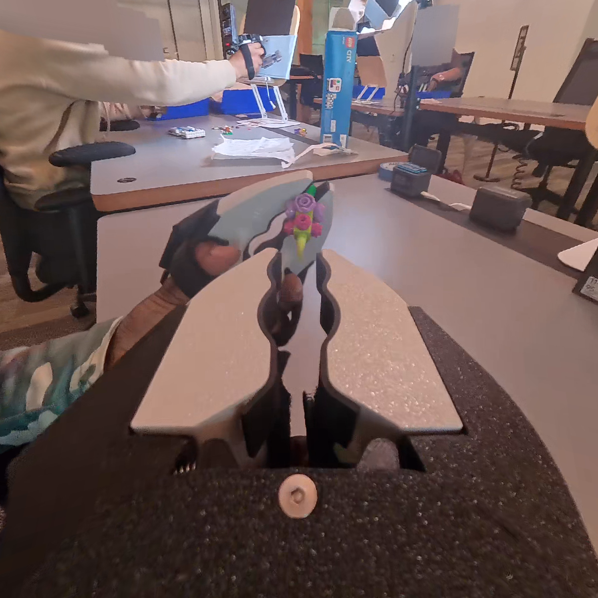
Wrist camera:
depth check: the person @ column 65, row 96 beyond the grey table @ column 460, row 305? Yes
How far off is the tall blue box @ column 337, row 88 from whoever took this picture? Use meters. 0.758 meters
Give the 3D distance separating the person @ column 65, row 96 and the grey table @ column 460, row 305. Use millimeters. 988 millimeters
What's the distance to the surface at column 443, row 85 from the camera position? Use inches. 99.3 inches
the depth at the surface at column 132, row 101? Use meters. 0.810 meters
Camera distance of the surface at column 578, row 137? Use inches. 53.7 inches
